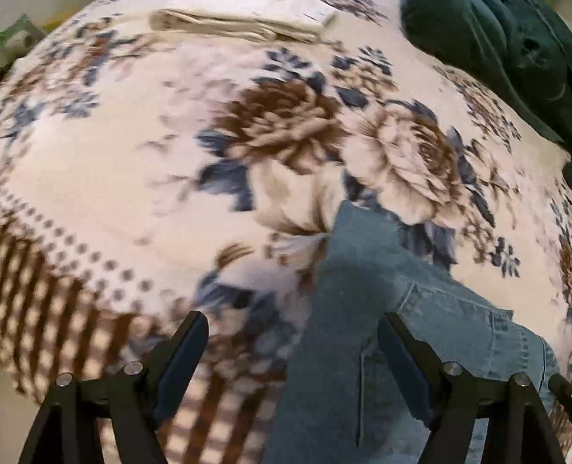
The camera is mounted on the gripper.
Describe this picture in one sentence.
Dark gripper fingers reach over a cream floral fabric with a brown checked border, on which a blue garment lies, with a folded cream cloth and a dark green cloth near the top.

camera distance: the folded cream cloth at (241, 18) less than the floral blanket at (125, 174)?
No.

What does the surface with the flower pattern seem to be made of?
Printed fabric

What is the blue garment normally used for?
It is clothing, worn on the body.

For this image, determine the depth of point (436, 67). No need to be exact.
40 cm.

Estimate depth: point (356, 227). No need to be exact.
24 cm.

What's the spatial distance between the folded cream cloth at (241, 18) and the floral blanket at (125, 174)? No need to be exact.
30 cm.

